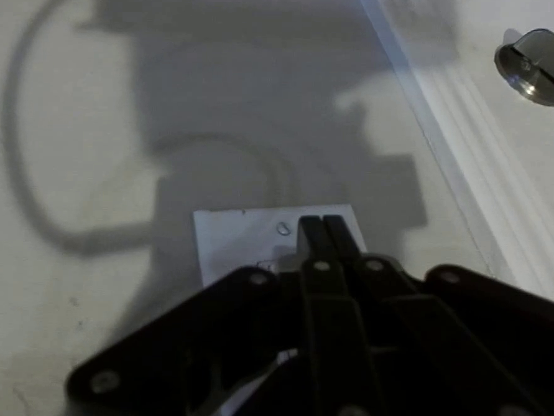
[INFO] true distance pixel (64, 56) to pixel (403, 106): 19.3 centimetres.
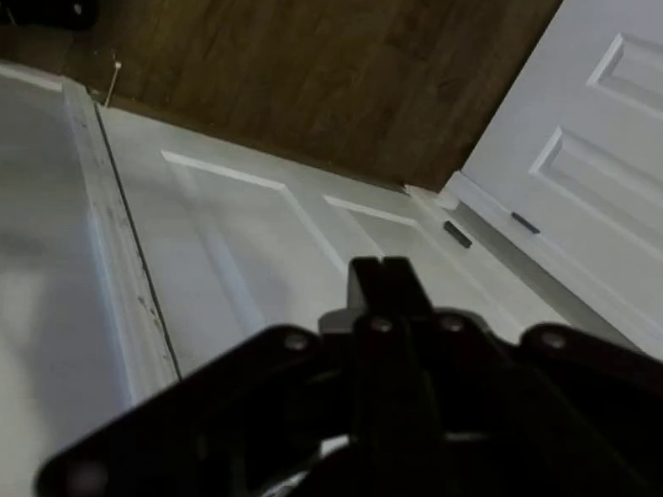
[INFO] true distance pixel (258, 213) to pixel (583, 234): 85.5 centimetres.
